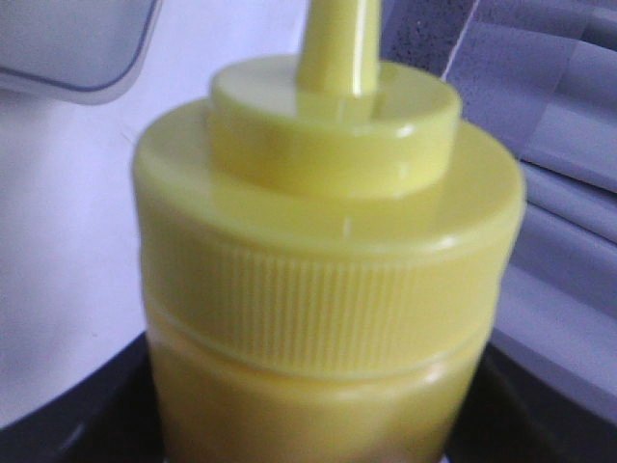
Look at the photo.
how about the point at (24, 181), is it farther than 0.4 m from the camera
Nope
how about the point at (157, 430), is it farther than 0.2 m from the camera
Nope
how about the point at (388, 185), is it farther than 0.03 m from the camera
Yep
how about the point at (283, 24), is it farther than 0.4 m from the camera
Nope
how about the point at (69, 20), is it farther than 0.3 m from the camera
Nope
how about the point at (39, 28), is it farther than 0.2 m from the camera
Nope
